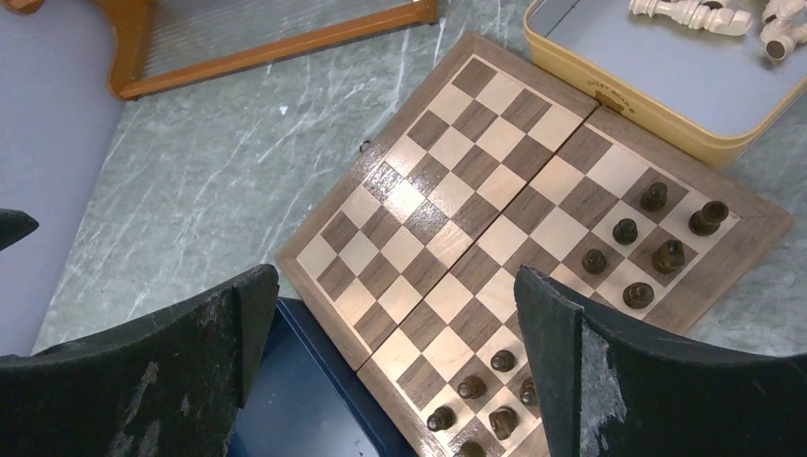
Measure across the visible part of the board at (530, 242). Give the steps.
True size ≈ 28.6 cm
Edge pixels: (385, 410), (633, 124)
Apparent size = √((633 − 385)² + (410 − 124)²) = 379 px
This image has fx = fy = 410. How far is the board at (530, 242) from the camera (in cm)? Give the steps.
Distance = focal length × true size ÷ apparent size = 410 × 28.6 ÷ 379 = 30.9 cm
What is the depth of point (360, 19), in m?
0.44
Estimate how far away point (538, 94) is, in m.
0.34
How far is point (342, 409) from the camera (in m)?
0.36
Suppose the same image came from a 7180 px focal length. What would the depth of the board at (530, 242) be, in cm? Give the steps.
Distance = focal length × true size ÷ apparent size = 7180 × 28.6 ÷ 379 = 541.8 cm
